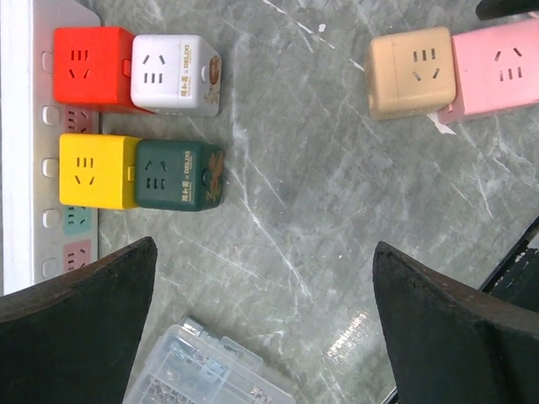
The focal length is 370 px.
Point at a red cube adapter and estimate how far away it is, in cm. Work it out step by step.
Position in the image: (92, 68)
Opposite edges: (52, 69), (130, 69)
Apparent size = 130 − 52 = 78 px
True size ≈ 6.3 cm
Distance = focal length × true size ÷ apparent size = 370 × 6.3 ÷ 78 = 29.9 cm
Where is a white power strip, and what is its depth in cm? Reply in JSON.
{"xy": [16, 126], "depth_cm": 27.8}
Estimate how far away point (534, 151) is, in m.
0.316
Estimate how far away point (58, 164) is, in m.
0.299
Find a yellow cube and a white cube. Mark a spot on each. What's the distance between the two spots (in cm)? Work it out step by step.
Yellow cube: pixel (99, 171), depth ≈ 28.8 cm
White cube: pixel (177, 75), depth ≈ 28.2 cm
Difference across the image ≈ 9.8 cm
Depth difference = 28.8 − 28.2 = 0.6 cm
Distance = √(difference across the image² + depth difference²) = √(9.8² + 0.6²) = 9.8 cm
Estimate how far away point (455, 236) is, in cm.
32.9
